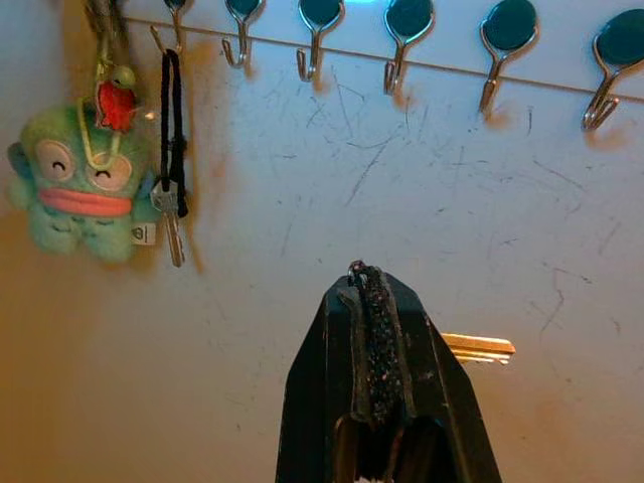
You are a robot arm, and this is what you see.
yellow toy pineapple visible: no
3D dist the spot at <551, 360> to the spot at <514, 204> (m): 0.079
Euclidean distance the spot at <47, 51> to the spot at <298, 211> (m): 0.196
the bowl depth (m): bowl not found
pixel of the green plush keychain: <84, 190>
